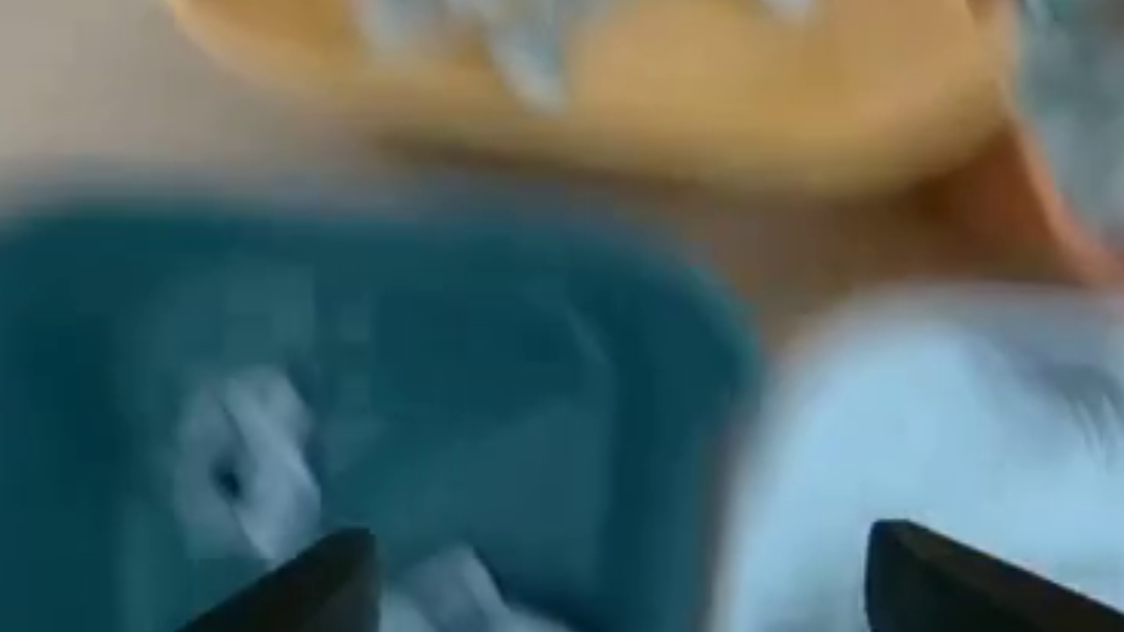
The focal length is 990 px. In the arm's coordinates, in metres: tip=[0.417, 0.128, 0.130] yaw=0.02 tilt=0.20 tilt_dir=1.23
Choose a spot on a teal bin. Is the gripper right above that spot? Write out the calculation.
Teal bin: at (511, 355)
Going straight down, the gripper lands at: (531, 379)
Error right in the image ≈ -0.005 m
Error up in the image ≈ 0.006 m
Image right, in the arm's axes = (cos(yaw), sin(yaw)) = (cos(0.02), sin(0.02)) = (1.000, 0.020)
Image up, in the arm's axes = (-sin(yaw), cos(yaw)) = (-0.020, 1.000)
Move = error right × image right + error up × image up = -0.005 × (1.000, 0.020) + 0.006 × (-0.020, 1.000) = (-0.005, 0.006) m
New position = tip + move = (0.417, 0.128) + (-0.005, 0.006) = (0.412, 0.134) m
Distance to move = √((-0.005)² + 0.006²) = 0.008 m
Lined up (within 0.02 m)? 0.008 < 0.02, so yes
